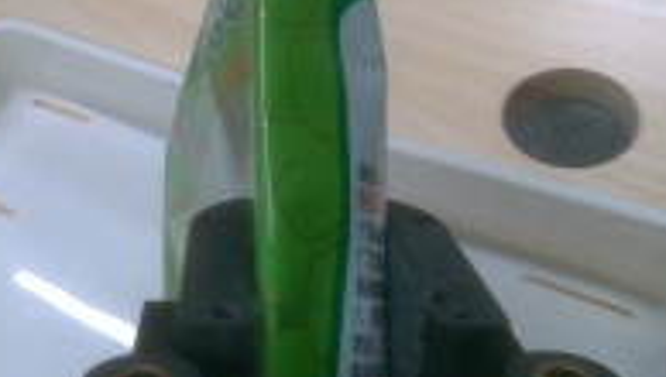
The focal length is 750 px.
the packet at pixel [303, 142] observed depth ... 8 cm
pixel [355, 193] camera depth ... 8 cm
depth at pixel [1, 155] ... 32 cm
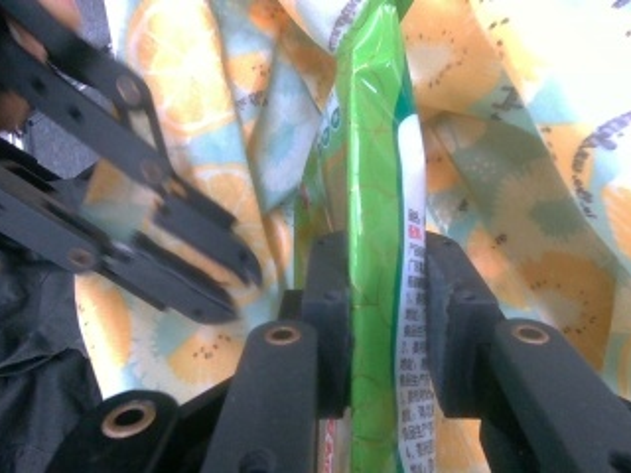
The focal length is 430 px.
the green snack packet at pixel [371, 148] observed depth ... 8 cm
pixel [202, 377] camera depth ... 14 cm
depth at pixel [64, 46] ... 11 cm
